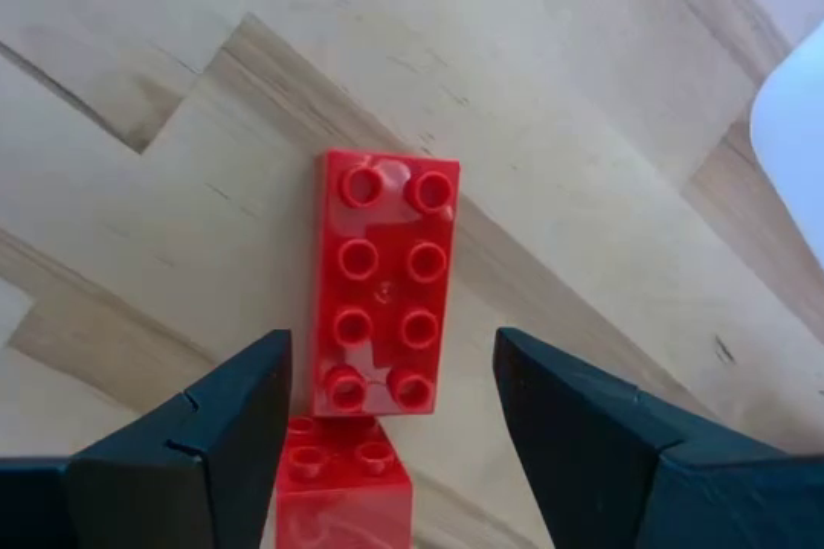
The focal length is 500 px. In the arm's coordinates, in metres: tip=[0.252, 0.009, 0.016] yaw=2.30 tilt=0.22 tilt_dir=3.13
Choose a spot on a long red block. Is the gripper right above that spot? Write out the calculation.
Long red block: at (385, 282)
Where the gripper would land: (396, 339)
Offset right in the picture ≈ -0.003 m
Offset up in the picture ≈ 0.013 m
Picture right, in the arm's axes = (cos(yaw), sin(yaw)) = (cos(2.30), sin(2.30)) = (-0.666, 0.746)
Picture up, in the arm's axes = (-sin(yaw), cos(yaw)) = (-0.746, -0.666)
Move = offset right × picture right + offset up × picture up = -0.003 × (-0.666, 0.746) + 0.013 × (-0.746, -0.666) = (-0.008, -0.011) m
New position = tip + move = (0.252, 0.009) + (-0.008, -0.011) = (0.244, -0.002) m
Distance to move = √((-0.008)² + (-0.011)²) = 0.014 m
Lined up (within 0.02 m)? 0.014 < 0.02, so yes
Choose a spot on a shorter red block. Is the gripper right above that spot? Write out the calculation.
Shorter red block: at (344, 488)
Where the gripper would land: (396, 339)
Offset right in the picture ≈ -0.015 m
Offset up in the picture ≈ -0.031 m
Picture right, in the arm's axes = (cos(yaw), sin(yaw)) = (cos(2.30), sin(2.30)) = (-0.666, 0.746)
Picture up, in the arm's axes = (-sin(yaw), cos(yaw)) = (-0.746, -0.666)
Move = offset right × picture right + offset up × picture up = -0.015 × (-0.666, 0.746) + (-0.031) × (-0.746, -0.666) = (0.033, 0.009) m
New position = tip + move = (0.252, 0.009) + (0.033, 0.009) = (0.285, 0.018) m
Distance to move = √(0.033² + 0.009²) = 0.034 m
Lined up (within 0.02 m)? 0.034 ≥ 0.02, so no
